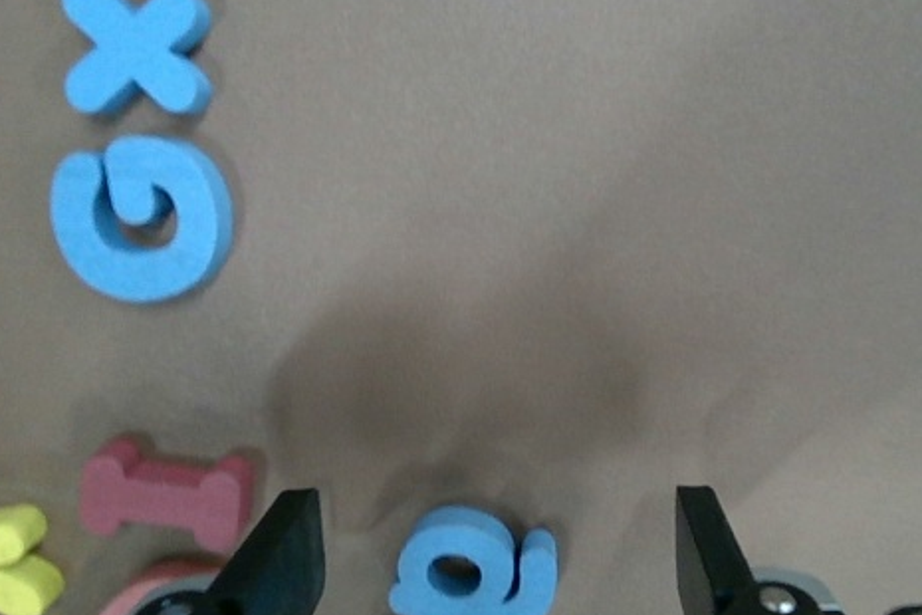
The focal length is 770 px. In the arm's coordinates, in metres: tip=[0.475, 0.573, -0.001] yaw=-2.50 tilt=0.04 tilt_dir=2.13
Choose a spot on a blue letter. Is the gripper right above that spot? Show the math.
Blue letter: pixel (474, 574)
Where the gripper would land: (496, 514)
Gap right in the picture ≈ -0.005 m
Gap up in the picture ≈ -0.015 m
Picture right, in the arm's axes = (cos(yaw), sin(yaw)) = (cos(-2.50), sin(-2.50)) = (-0.801, -0.598)
Picture up, in the arm's axes = (-sin(yaw), cos(yaw)) = (0.598, -0.801)
Move = gap right * picture right + gap up * picture up = -0.005 * (-0.801, -0.598) + (-0.015) * (0.598, -0.801) = (-0.005, 0.015) m
Goal = tip + move = (0.475, 0.573) + (-0.005, 0.015) = (0.470, 0.588) m
Length of the move = sqrt((-0.005)^2 + 0.015^2) = 0.016 m
Lined up (within 0.02 m)? 0.016 < 0.02, so yes
